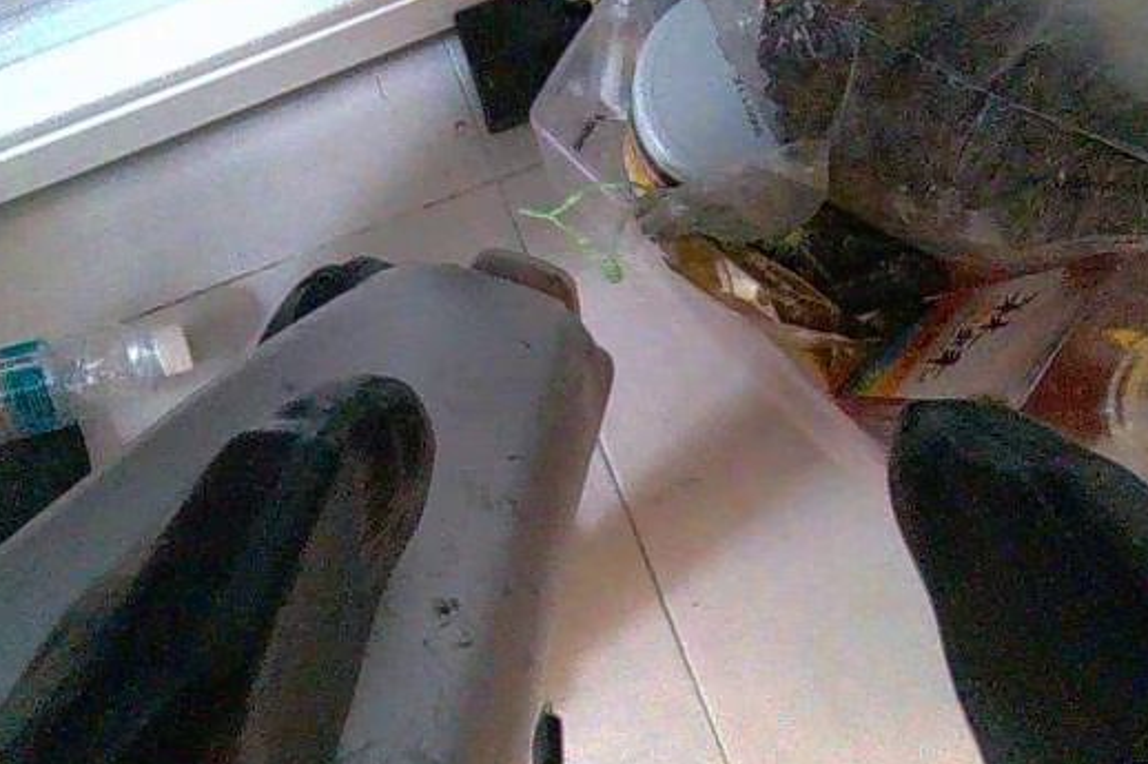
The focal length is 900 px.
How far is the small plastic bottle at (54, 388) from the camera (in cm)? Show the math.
True size ≈ 5.5 cm
Endpoints: (42, 341), (64, 427)
Size in the image = sqrt((64 - 42)^2 + (427 - 341)^2) = 89 px
Distance from the camera = focal length * true size / size in the image = 900 * 5.5 / 89 = 55.6 cm
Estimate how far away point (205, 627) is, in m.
0.062
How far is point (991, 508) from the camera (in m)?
0.081
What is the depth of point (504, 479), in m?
0.140
